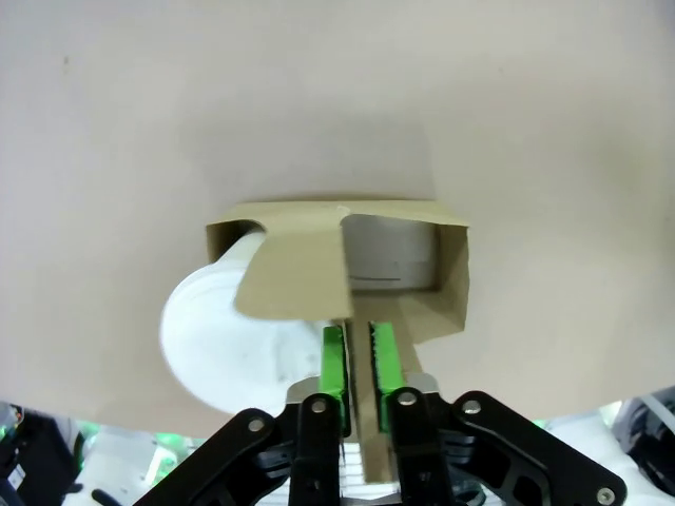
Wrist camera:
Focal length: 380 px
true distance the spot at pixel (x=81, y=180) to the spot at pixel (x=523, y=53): 43.6 cm
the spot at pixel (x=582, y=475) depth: 6.8 cm
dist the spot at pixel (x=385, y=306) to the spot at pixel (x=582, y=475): 26.1 cm
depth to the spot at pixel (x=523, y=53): 28.5 cm
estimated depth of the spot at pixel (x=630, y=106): 29.7 cm
